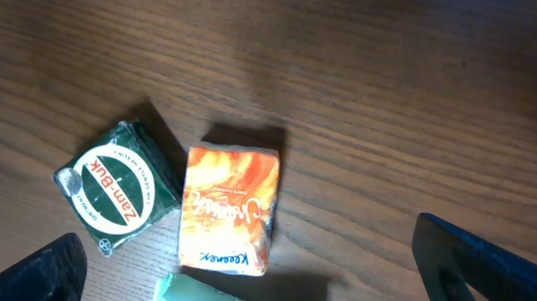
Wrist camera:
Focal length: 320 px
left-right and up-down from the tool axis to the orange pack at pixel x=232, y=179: left by 0.4 centimetres, then down by 2.8 centimetres
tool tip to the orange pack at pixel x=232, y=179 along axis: 8.3 centimetres
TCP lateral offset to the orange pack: left by 0.4 centimetres
